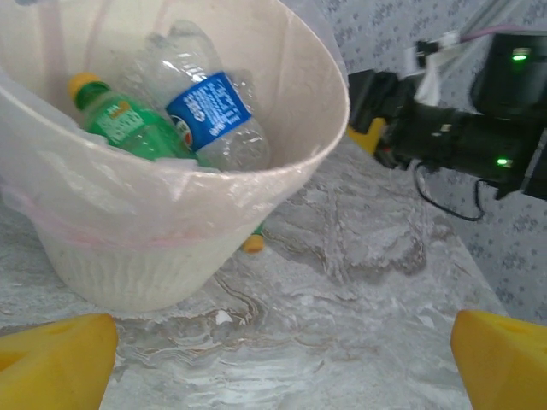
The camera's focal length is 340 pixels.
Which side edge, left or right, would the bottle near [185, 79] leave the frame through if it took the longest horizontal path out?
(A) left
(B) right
B
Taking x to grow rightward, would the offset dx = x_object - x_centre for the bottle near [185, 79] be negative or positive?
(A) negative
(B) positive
A
